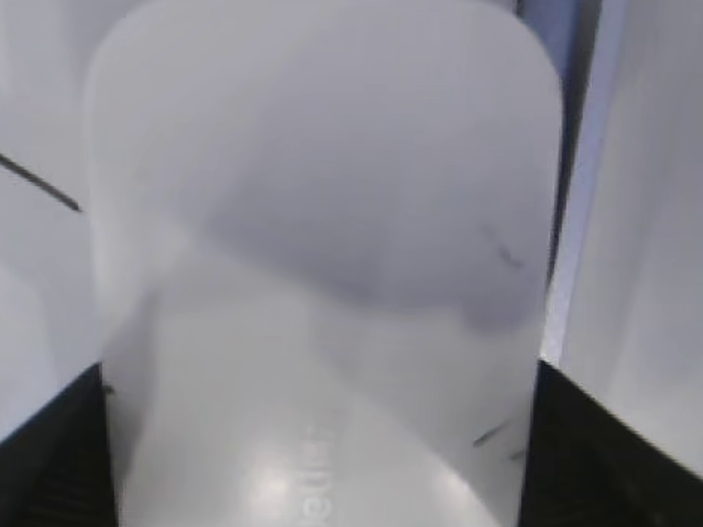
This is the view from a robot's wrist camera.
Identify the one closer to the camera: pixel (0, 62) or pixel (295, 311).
pixel (295, 311)
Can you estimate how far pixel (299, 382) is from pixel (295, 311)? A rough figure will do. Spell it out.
one centimetre
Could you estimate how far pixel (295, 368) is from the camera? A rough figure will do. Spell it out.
ten centimetres
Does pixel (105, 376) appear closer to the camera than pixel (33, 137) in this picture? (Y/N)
Y
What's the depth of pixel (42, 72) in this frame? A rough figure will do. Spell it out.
thirteen centimetres
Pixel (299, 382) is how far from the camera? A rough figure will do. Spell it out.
ten centimetres
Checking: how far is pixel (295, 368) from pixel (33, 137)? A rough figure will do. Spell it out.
seven centimetres
